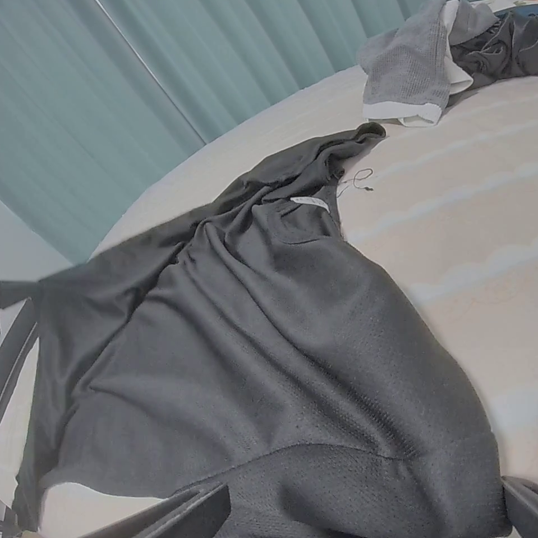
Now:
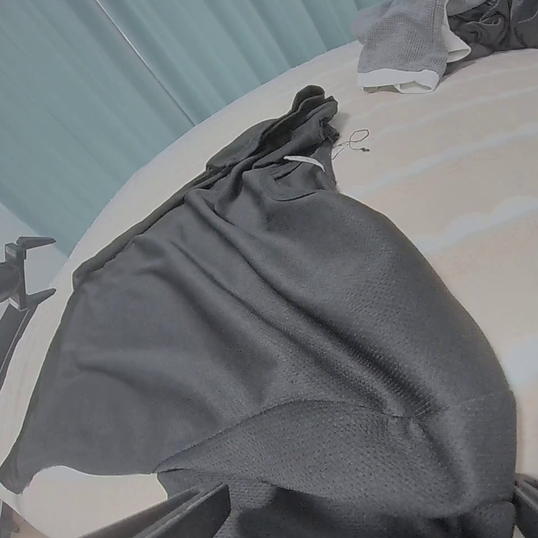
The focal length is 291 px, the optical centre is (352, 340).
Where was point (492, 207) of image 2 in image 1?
[486, 256]
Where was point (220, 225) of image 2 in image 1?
[231, 262]
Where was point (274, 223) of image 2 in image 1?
[281, 263]
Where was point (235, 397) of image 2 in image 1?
[245, 434]
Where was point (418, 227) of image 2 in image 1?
[416, 275]
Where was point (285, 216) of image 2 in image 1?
[291, 258]
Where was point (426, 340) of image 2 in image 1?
[416, 393]
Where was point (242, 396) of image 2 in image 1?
[252, 434]
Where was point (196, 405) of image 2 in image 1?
[208, 438]
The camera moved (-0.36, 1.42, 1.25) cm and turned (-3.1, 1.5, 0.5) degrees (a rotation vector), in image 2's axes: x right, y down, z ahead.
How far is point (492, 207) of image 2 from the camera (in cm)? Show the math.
Match in image 1: (486, 256)
Lens distortion: too large to triangulate
Estimated depth ≈ 13.6 cm
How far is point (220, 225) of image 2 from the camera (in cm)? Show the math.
Match in image 1: (231, 262)
Lens distortion: too large to triangulate
Estimated depth ≈ 21.0 cm
